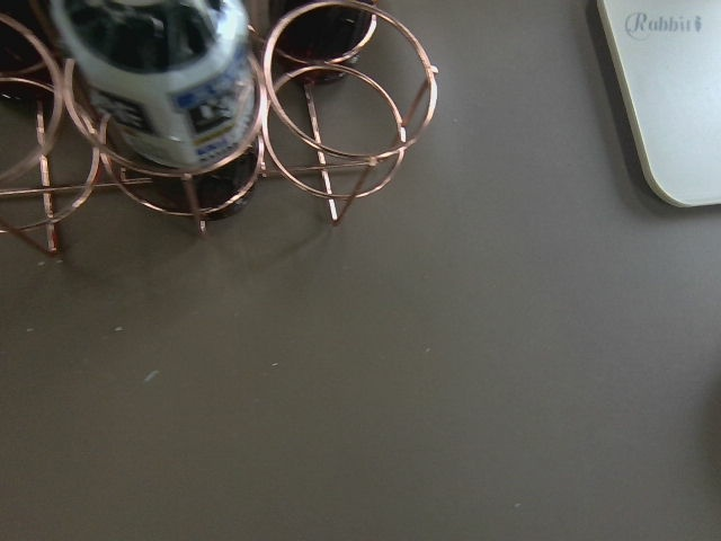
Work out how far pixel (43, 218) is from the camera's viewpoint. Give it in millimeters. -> 315 mm
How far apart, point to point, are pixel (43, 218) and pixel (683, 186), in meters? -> 0.467 m
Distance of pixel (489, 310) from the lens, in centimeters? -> 37.1 cm
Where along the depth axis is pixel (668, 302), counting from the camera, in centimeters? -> 40.7 cm
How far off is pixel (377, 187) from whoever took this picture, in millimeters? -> 364 mm
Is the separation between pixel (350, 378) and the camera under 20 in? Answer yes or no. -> yes
